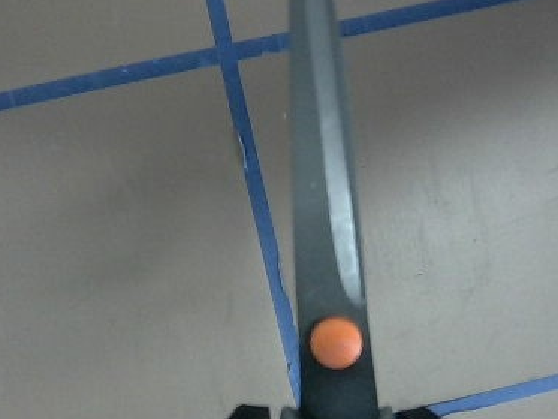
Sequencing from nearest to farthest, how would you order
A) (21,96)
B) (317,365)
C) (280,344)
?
(317,365), (21,96), (280,344)

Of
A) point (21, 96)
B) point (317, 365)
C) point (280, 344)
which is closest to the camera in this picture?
point (317, 365)

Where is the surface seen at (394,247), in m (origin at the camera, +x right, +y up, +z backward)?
(0.070, -0.023, -0.421)

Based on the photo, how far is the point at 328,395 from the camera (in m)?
0.135

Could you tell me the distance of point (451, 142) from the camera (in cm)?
41.7

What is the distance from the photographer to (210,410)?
422 mm

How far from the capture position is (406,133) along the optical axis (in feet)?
1.359

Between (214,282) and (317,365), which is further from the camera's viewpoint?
(214,282)

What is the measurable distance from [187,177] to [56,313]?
4.43 inches

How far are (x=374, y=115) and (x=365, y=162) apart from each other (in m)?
0.028

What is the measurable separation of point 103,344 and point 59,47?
0.573 ft

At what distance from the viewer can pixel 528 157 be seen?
42.2 cm

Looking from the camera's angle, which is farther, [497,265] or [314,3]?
[497,265]

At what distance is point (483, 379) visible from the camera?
0.434 meters

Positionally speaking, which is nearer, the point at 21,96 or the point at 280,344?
the point at 21,96

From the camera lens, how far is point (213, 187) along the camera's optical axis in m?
0.408

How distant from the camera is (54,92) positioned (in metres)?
0.395

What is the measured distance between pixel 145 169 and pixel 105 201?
0.030 m

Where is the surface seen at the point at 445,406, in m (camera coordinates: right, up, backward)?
(0.105, -0.125, -0.434)

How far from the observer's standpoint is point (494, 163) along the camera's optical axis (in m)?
0.420

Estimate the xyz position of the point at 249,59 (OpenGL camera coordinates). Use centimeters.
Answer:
(-1.7, 8.6, -40.2)

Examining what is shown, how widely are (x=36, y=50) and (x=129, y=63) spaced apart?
0.052 m

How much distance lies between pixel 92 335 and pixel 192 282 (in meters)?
0.068
